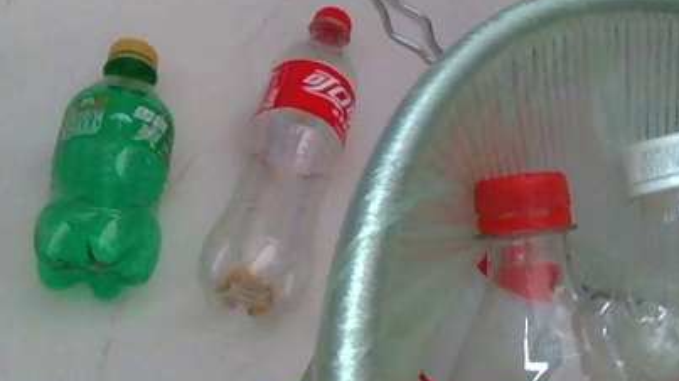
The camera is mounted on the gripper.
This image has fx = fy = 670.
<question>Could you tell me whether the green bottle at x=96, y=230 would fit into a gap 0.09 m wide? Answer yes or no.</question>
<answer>yes</answer>
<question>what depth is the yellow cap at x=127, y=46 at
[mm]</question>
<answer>408 mm</answer>
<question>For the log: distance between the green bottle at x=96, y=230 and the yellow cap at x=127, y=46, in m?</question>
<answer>0.139 m</answer>
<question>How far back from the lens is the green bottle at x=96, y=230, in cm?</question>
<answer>32.2 cm</answer>
